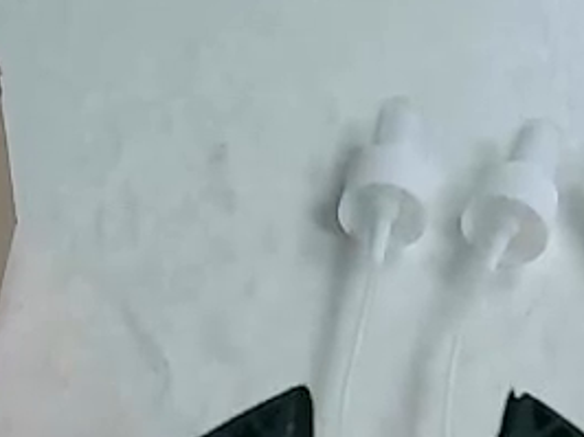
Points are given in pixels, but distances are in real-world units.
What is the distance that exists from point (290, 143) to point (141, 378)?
87mm

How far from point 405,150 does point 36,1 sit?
0.122 metres

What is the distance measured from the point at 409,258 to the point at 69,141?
97mm

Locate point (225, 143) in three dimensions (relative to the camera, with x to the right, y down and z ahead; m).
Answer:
(-0.019, -0.021, 0.281)

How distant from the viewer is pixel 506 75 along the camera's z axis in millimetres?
316

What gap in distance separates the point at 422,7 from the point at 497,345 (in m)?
0.134

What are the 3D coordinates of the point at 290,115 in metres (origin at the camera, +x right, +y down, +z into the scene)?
(0.000, -0.030, 0.291)

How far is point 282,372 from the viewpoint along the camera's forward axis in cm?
23.5

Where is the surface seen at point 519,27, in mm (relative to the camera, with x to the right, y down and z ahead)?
(77, -64, 333)

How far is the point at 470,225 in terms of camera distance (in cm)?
27.0

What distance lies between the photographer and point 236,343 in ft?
0.784

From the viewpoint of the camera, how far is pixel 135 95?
288 mm

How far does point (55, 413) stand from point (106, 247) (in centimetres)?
4.8

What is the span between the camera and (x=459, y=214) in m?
0.275

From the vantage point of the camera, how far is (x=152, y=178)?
0.269 metres

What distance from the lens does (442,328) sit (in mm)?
249

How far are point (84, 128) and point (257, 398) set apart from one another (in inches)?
3.73

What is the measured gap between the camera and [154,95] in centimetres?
28.9
